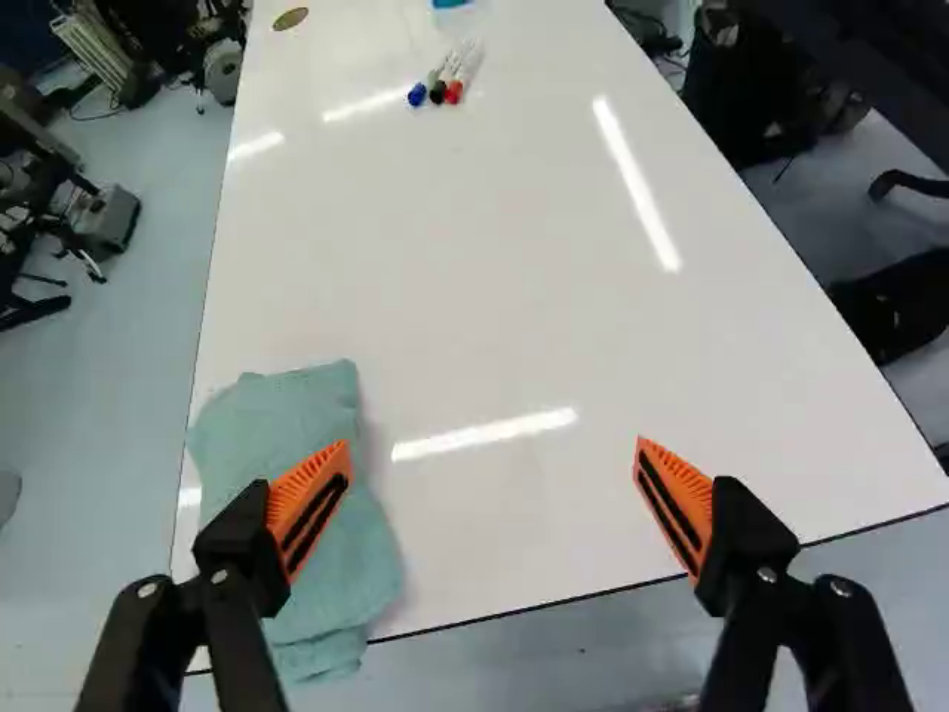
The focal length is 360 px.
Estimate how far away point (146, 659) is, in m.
0.085
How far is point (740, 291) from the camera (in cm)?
30.1
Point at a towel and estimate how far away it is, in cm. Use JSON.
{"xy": [315, 413], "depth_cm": 30.5}
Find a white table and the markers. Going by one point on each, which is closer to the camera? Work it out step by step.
White table: at (521, 325), depth ≈ 33.1 cm
Markers: at (445, 73), depth ≈ 48.2 cm
Depths: 33.1 < 48.2
Closer to the camera: white table
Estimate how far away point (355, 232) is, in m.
0.419
